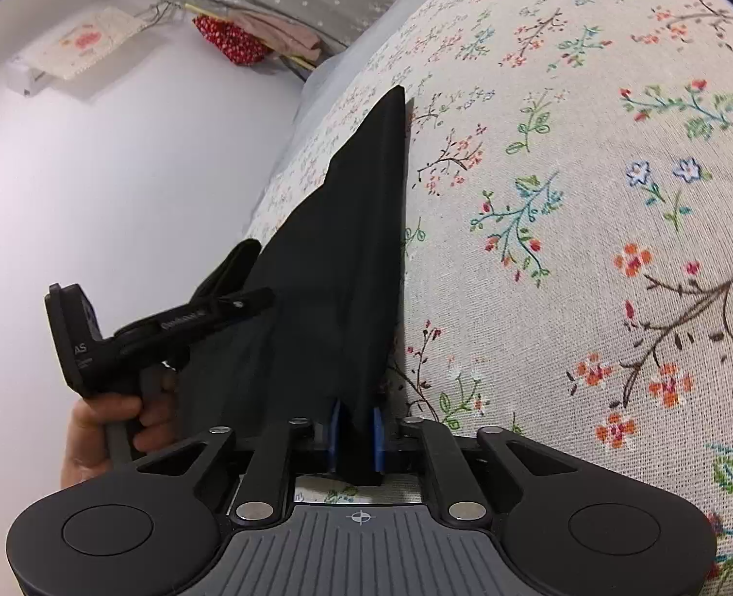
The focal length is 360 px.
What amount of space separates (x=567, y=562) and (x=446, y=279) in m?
0.15

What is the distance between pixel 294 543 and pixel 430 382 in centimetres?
12.4

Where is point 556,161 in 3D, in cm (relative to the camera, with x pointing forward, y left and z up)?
(14.4, -8.7, 6.4)

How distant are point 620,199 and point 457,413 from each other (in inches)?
4.25

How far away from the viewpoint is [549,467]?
70mm

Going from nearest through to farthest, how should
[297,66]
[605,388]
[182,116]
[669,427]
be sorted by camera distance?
1. [669,427]
2. [605,388]
3. [182,116]
4. [297,66]

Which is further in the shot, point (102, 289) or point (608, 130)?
point (102, 289)

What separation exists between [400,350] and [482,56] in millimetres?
254

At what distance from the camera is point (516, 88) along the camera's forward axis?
19.3 centimetres

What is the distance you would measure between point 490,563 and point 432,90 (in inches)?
14.20

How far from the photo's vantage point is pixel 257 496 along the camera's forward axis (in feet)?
0.19

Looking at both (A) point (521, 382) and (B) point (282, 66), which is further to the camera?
(B) point (282, 66)

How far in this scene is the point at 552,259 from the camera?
130 millimetres

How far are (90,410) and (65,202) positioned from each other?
162.0cm

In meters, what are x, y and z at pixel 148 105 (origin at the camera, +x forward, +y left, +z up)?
(1.558, 1.192, 1.078)

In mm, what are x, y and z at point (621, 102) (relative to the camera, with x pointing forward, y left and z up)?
(120, -116, 92)

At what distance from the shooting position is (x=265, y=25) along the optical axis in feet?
6.01

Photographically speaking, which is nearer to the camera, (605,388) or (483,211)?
(605,388)

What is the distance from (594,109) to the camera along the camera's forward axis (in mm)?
134

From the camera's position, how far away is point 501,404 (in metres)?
0.12

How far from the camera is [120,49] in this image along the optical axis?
1497mm

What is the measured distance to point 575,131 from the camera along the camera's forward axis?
5.50 inches

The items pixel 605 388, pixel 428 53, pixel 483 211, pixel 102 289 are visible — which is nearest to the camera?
pixel 605 388
